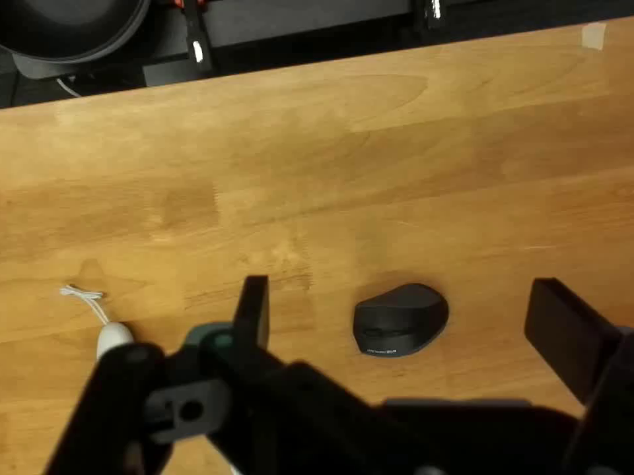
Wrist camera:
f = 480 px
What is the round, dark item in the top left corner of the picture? It looks like a black pan, only partly in view.
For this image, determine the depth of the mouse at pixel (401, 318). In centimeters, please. 49.2 cm
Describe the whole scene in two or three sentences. A camera looks down on a wooden tabletop, with the dark jaws of a gripper reaching in from the bottom of the picture. A black computer mouse sits between the jaws, and a white rounded item with a bundled cord lies to the left. Along the top edge is a dark area with a black pan and some black handles.
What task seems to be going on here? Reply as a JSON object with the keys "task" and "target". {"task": "moving an open gripper to pick up an object from the table", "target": "black computer mouse"}
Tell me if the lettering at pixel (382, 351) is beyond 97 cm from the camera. nope
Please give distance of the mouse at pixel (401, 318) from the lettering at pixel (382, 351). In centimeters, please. 4.1 cm
